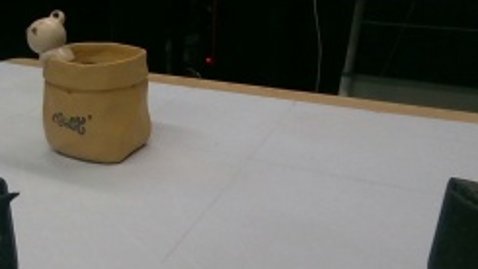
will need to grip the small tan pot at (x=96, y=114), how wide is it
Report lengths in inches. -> The small tan pot at (x=96, y=114): about 3.1 in.
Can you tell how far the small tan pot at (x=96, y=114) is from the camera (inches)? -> About 12.0 in.
